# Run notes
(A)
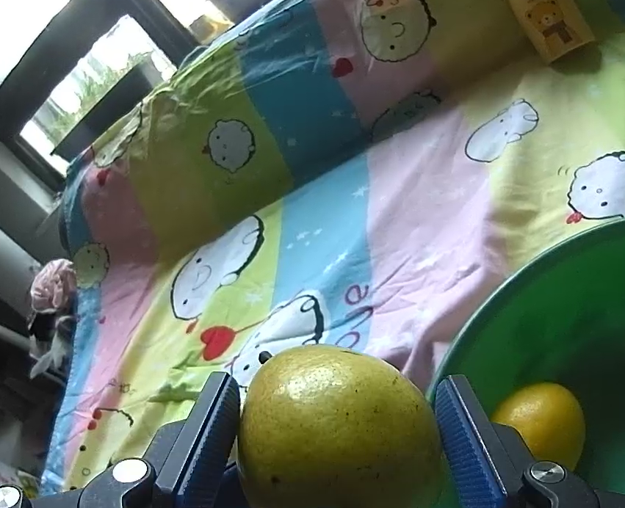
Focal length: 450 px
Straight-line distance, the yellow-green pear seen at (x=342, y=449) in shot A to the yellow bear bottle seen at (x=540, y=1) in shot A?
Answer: 467 mm
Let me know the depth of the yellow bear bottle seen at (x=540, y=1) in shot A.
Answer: I'd say 369 mm.
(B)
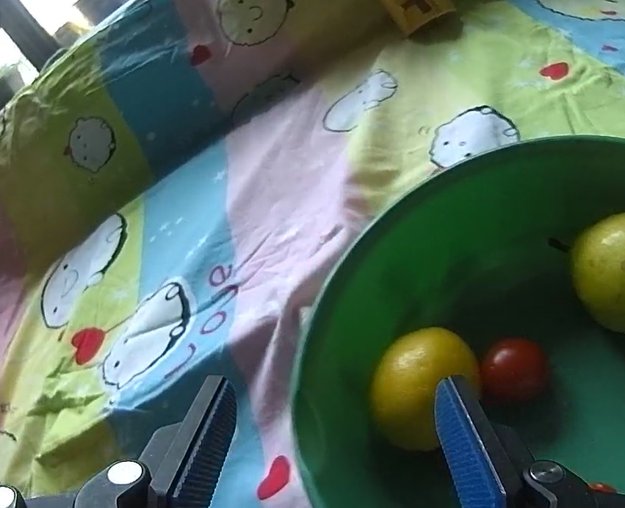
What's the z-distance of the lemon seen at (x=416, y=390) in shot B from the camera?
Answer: It's about 174 mm away.
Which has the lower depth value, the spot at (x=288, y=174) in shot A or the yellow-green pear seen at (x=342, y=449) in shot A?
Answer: The yellow-green pear seen at (x=342, y=449) in shot A is nearer the lens.
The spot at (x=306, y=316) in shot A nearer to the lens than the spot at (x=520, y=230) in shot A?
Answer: No
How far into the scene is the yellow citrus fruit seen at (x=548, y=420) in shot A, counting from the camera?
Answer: 171 mm or so.
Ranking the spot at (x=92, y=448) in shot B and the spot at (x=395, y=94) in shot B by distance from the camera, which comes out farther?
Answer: That's the spot at (x=395, y=94) in shot B.
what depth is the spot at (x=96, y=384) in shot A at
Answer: I'd say 569 mm.
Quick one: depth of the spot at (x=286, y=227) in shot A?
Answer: The camera is 522 mm from the spot at (x=286, y=227) in shot A.
